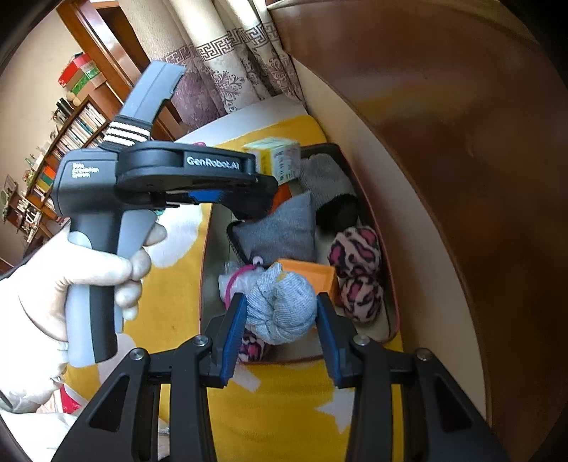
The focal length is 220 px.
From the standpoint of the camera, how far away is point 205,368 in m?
0.065

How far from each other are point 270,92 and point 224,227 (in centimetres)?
39.0

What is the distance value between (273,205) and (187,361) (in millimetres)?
165

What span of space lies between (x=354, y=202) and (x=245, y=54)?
0.398 meters

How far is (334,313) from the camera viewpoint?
98 mm

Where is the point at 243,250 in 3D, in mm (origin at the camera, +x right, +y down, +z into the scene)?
(-41, 14, 223)

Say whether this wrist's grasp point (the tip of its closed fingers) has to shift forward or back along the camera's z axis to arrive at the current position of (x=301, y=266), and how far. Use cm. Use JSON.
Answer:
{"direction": "forward", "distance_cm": 5.9}

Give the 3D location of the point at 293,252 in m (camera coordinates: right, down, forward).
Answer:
(0.010, 0.015, 0.209)

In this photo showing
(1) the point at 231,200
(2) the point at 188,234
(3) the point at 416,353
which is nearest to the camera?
(3) the point at 416,353

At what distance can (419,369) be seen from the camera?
56mm

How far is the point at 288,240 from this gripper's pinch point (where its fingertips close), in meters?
0.084

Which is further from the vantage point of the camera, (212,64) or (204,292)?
(212,64)

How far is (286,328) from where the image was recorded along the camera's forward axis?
106mm

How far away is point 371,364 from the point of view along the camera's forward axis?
2.44 inches

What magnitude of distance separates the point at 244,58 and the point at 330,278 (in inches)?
18.23

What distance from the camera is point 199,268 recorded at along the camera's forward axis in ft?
0.937

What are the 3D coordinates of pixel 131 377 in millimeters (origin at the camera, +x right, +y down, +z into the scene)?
(-53, 49, 49)

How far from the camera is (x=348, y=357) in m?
0.070

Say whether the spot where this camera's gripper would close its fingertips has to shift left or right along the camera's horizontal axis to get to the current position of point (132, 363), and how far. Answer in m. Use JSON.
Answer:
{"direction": "left", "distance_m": 0.057}

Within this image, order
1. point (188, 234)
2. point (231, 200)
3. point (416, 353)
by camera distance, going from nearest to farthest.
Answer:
1. point (416, 353)
2. point (231, 200)
3. point (188, 234)

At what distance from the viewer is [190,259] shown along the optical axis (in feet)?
0.992

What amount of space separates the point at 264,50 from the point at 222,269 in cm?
37.6

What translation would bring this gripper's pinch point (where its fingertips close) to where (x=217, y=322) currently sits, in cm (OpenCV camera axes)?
(-3.2, 0.3, -3.7)

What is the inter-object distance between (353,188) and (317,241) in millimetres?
70

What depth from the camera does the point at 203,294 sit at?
20.0 centimetres
